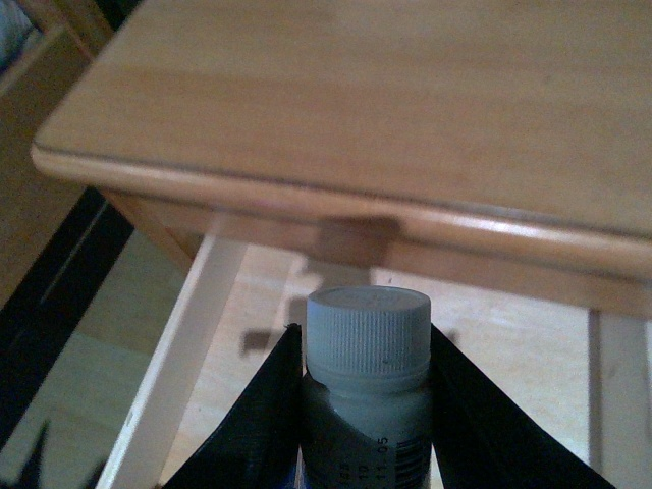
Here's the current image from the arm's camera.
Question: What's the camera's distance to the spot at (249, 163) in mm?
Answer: 204 mm

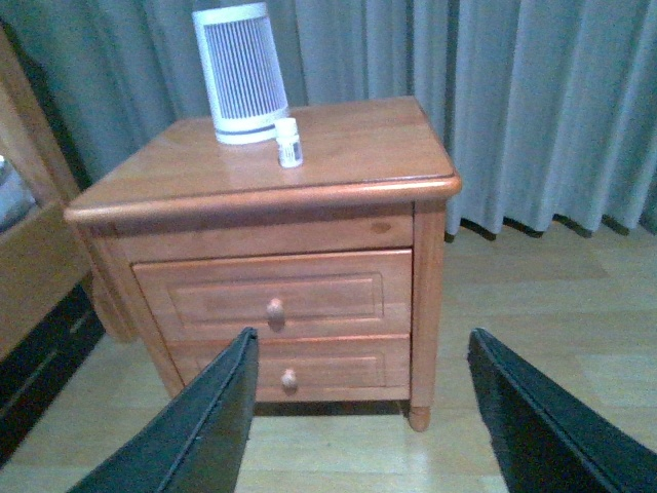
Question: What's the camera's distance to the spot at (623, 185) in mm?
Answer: 1141 mm

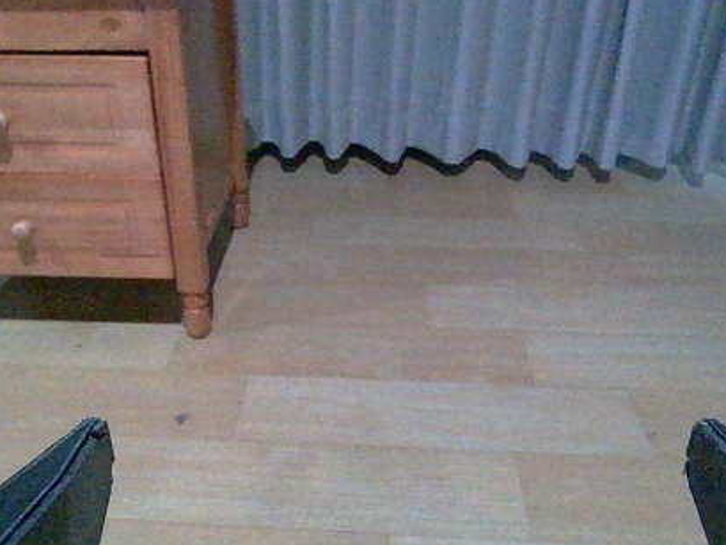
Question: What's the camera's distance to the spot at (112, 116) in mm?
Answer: 813 mm

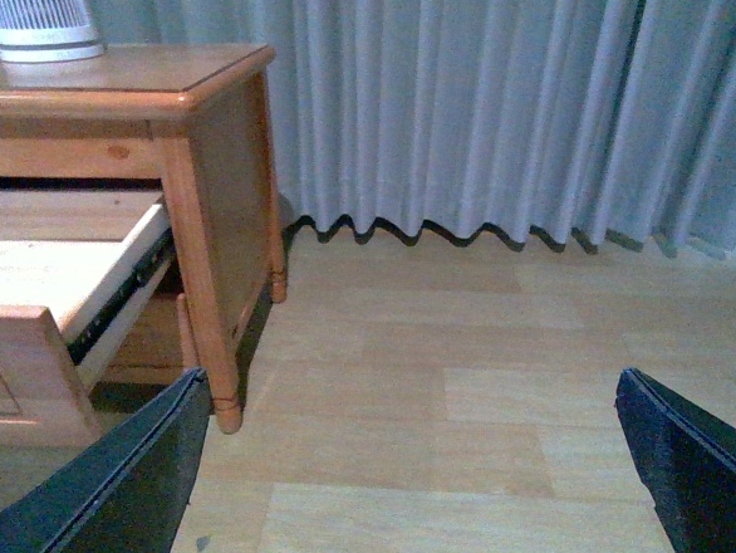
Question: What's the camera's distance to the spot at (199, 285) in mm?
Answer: 587 mm

